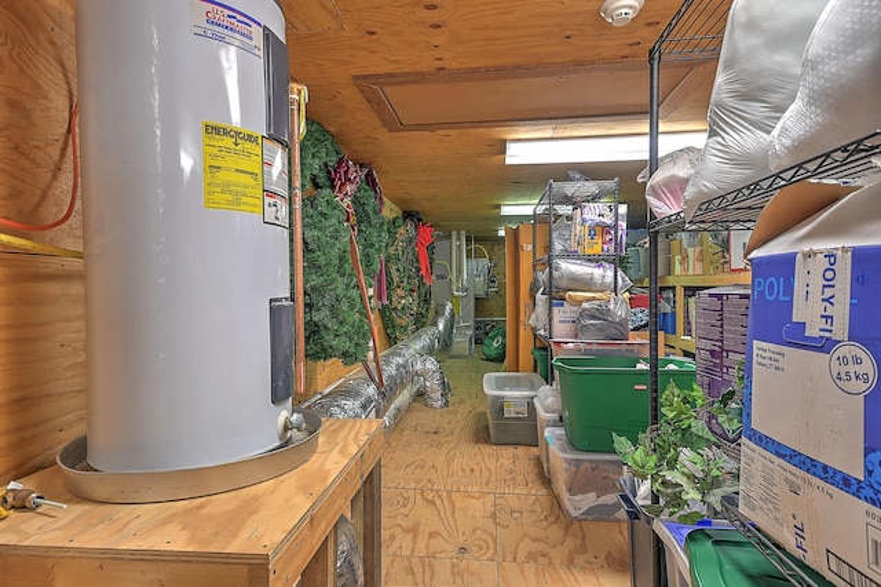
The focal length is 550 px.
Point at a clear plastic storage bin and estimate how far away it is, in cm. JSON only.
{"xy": [584, 480], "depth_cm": 220.5}
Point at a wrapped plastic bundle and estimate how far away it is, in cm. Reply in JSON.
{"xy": [585, 276], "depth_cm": 300.6}
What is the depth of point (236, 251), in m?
0.95
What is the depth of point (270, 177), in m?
1.01
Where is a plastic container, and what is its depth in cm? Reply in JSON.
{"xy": [611, 396], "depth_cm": 215.6}
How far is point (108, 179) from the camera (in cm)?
91.2
